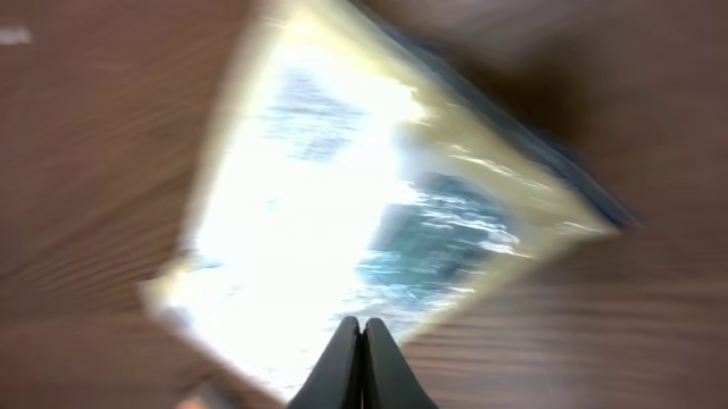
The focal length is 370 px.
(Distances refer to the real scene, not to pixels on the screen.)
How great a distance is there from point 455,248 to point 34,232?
340 mm

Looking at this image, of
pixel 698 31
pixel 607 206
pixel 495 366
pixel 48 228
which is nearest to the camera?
pixel 698 31

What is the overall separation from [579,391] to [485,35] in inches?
6.82

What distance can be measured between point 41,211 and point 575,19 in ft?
1.216

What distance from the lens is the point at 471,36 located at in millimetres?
144

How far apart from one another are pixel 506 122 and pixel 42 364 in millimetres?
502

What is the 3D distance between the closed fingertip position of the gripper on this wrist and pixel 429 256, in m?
0.079

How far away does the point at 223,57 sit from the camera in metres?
0.184

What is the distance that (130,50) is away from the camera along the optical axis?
203 millimetres

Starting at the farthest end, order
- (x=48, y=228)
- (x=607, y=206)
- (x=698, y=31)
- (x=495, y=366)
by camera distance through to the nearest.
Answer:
(x=48, y=228), (x=495, y=366), (x=607, y=206), (x=698, y=31)

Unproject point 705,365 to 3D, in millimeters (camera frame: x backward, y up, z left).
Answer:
(-155, -69, -146)

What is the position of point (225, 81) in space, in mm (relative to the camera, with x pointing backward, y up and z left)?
(-189, 63, 69)

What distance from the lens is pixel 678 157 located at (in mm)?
134

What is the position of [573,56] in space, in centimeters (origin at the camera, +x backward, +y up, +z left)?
(-13.4, 5.4, -7.8)

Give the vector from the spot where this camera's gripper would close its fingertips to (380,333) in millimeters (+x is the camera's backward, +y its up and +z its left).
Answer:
(14, 6, -5)

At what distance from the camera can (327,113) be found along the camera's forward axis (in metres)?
0.164

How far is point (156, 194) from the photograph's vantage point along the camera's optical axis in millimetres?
235

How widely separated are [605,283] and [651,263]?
0.061 feet

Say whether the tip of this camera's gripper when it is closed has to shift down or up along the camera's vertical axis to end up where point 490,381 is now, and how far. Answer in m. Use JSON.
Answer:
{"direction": "down", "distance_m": 0.061}

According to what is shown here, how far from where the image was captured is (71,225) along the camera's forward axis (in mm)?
280

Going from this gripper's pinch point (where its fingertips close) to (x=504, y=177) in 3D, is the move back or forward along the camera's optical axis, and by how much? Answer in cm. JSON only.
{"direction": "forward", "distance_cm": 5.0}

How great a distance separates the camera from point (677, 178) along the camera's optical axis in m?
0.136

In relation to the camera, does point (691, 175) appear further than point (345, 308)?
No

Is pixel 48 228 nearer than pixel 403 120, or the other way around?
pixel 403 120

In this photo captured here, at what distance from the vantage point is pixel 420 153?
153 mm
